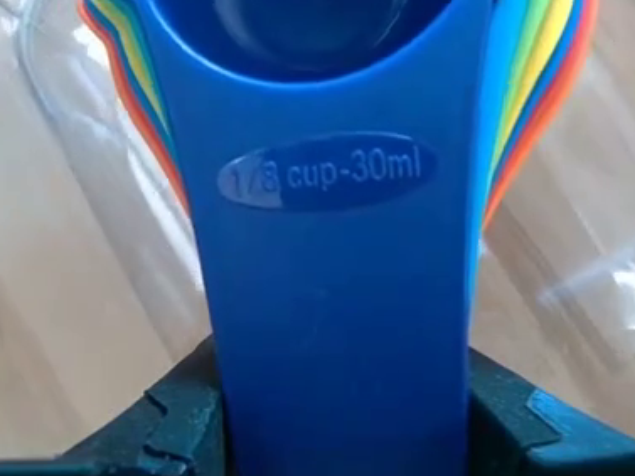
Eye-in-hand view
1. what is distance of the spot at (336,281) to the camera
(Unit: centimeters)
The depth is 7.3 cm.
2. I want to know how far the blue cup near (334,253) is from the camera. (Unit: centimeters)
Approximately 7.2 cm.
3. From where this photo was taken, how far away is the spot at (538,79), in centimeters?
Around 8.0 cm.
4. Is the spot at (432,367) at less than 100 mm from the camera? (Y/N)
Y
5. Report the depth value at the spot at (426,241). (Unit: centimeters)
Its depth is about 7.2 cm.
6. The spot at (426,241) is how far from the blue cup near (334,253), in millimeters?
Close to 12 mm.
